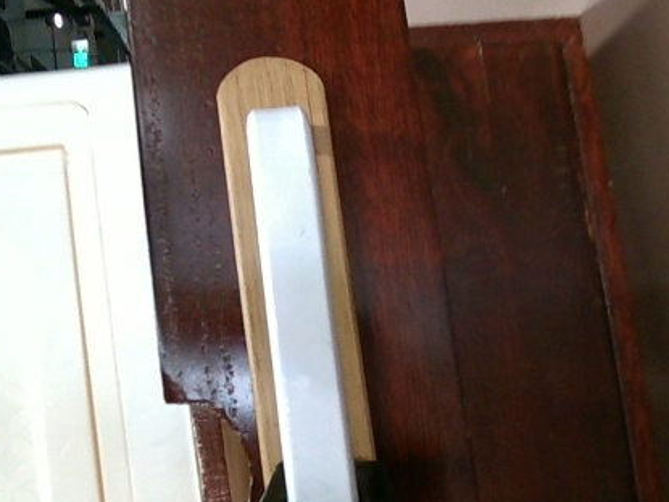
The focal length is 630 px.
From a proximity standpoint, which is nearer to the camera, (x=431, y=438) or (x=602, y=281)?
(x=431, y=438)

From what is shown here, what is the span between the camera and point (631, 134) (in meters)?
0.263

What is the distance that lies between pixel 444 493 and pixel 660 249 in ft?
0.500

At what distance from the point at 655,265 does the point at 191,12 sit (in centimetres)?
20.7

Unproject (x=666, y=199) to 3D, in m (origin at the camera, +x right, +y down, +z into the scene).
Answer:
(0.134, -0.021, 0.243)

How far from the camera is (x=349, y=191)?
169mm

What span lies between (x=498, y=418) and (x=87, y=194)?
207 mm

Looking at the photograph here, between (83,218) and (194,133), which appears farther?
(83,218)

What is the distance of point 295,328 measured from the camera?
14.6 cm

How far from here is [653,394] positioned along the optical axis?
27.1 cm

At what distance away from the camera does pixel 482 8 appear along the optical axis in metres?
0.420

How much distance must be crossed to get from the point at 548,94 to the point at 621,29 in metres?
0.041

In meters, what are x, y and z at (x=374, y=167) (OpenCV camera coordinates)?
(0.011, -0.023, 0.170)

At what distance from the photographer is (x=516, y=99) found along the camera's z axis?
0.286m

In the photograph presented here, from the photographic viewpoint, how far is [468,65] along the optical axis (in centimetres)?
28.6

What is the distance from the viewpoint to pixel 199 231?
0.169 meters
